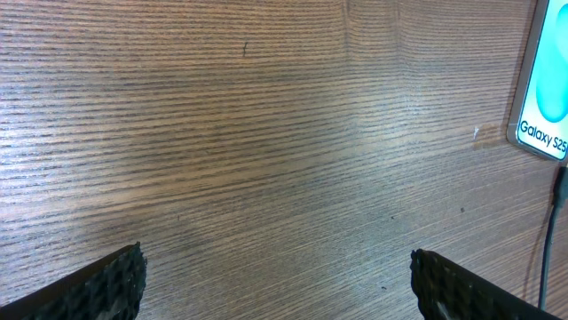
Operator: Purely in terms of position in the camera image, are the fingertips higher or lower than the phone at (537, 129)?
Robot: Lower.
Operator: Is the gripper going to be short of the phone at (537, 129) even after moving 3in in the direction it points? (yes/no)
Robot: Yes.
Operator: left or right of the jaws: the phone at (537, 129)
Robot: right
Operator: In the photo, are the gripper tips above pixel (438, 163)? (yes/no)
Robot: No.
